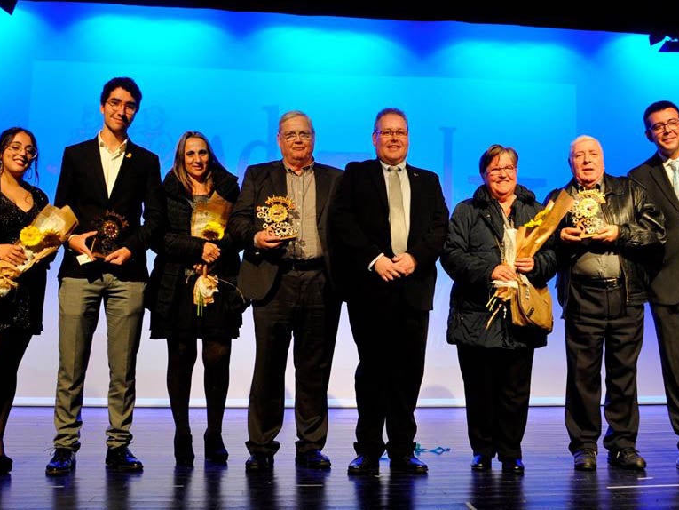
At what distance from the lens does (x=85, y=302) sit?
3505 mm

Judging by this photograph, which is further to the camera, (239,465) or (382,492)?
(239,465)

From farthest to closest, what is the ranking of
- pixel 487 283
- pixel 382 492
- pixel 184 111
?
pixel 184 111 > pixel 487 283 > pixel 382 492

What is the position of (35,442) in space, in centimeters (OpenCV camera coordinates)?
(-171, 106, 443)

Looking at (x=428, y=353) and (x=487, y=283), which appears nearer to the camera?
(x=487, y=283)

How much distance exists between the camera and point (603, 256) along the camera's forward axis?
3557 mm

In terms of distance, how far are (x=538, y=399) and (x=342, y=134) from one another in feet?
9.92

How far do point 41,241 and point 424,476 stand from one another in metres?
1.93

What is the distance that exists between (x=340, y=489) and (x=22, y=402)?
460cm

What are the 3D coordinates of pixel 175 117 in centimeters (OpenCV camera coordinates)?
(-146, -122, 691)

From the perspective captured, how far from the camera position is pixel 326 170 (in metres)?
3.77

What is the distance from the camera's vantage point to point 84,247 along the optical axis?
3.41 m

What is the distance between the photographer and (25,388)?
676cm

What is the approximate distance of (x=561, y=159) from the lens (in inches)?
286

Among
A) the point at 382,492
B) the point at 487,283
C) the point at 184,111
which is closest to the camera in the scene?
the point at 382,492

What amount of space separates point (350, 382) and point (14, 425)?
9.18ft

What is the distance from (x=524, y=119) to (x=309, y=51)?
2102 mm

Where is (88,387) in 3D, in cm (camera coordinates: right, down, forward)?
(-216, 114, 672)

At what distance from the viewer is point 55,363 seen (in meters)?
6.74

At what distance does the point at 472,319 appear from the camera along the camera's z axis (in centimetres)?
351

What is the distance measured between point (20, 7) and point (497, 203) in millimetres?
5225

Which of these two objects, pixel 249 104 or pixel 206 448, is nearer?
pixel 206 448

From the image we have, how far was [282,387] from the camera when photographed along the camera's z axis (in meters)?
3.66
